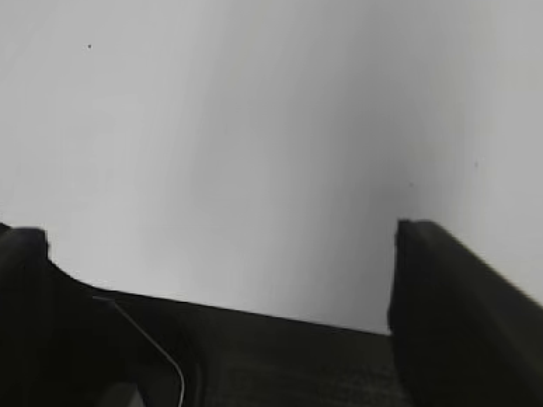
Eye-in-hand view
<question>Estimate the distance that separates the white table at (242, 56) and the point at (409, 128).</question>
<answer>8.8 centimetres.</answer>
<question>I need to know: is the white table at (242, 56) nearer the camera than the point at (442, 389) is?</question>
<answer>No.</answer>
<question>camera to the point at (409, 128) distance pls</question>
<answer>33.7 centimetres.</answer>
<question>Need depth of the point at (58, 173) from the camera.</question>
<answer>32.9 centimetres.</answer>
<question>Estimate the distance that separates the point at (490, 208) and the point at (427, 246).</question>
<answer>24.4 centimetres.</answer>
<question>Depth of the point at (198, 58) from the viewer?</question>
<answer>33.3 centimetres.</answer>
